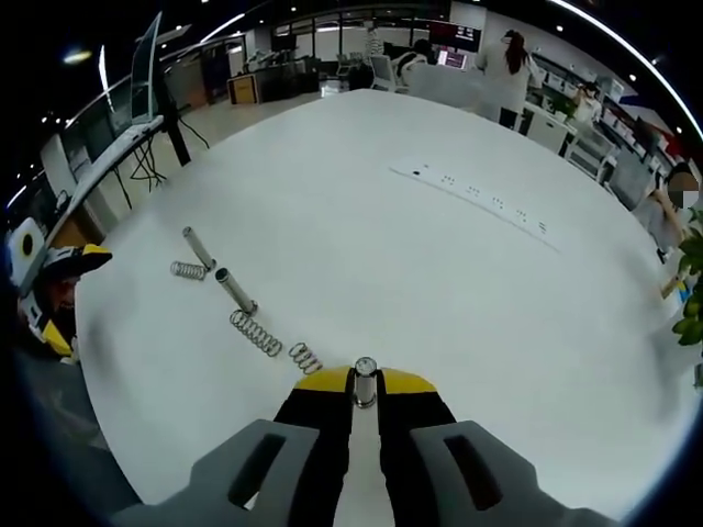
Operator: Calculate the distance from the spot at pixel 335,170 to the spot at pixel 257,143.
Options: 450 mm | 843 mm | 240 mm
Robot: 240 mm
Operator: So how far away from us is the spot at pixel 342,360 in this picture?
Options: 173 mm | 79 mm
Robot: 173 mm
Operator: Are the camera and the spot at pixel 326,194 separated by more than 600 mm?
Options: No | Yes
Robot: No
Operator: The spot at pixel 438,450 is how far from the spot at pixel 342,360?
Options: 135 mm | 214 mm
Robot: 135 mm
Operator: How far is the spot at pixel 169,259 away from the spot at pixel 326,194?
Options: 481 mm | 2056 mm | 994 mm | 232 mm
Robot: 232 mm
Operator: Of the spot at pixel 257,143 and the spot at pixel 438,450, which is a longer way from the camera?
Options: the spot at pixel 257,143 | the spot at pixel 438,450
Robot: the spot at pixel 257,143
